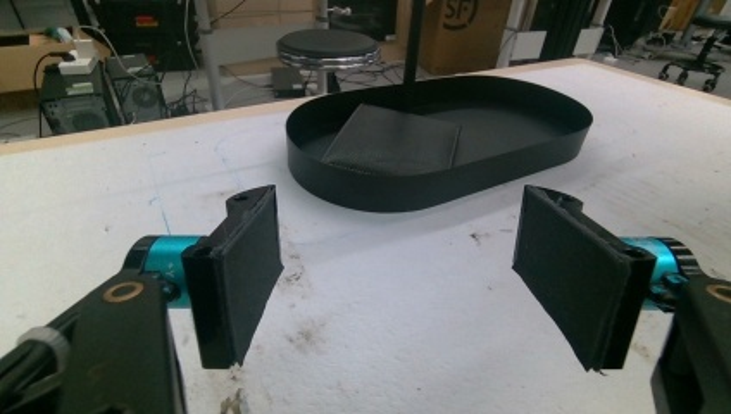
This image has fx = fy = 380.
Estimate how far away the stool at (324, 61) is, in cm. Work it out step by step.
Physical size ≈ 28.5 cm
Edges: (281, 61), (376, 61)
Size in pixels = 376 - 281 = 95 px
Depth = focal length · physical size / size in pixels = 380 · 28.5 / 95 = 114.0 cm
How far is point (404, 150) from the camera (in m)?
0.312
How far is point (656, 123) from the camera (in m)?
0.420
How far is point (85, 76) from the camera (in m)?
1.244
